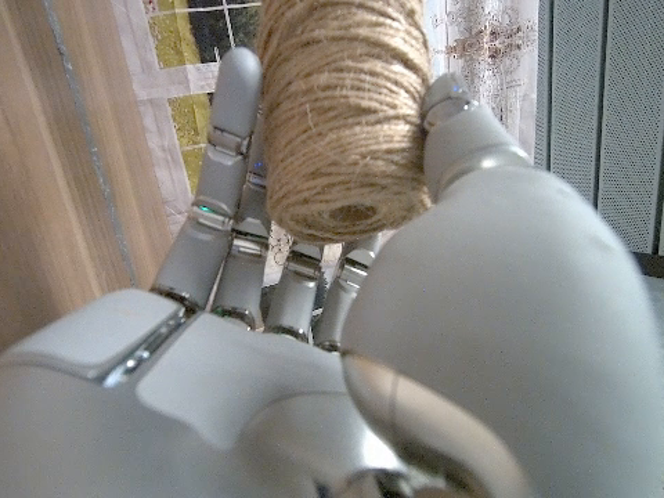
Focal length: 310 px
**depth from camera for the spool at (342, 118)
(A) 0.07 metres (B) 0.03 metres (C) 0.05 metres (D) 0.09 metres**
D

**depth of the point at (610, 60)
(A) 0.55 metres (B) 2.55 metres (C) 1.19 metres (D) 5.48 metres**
C

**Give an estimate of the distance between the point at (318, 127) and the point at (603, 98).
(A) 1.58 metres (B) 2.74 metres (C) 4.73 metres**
A

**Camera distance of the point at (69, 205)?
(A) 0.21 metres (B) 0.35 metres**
A

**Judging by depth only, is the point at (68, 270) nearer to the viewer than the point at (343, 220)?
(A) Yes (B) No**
B

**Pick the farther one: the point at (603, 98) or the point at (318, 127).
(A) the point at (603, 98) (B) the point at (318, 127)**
A

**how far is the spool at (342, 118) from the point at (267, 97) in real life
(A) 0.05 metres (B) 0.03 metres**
B

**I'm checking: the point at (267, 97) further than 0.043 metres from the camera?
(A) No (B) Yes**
B

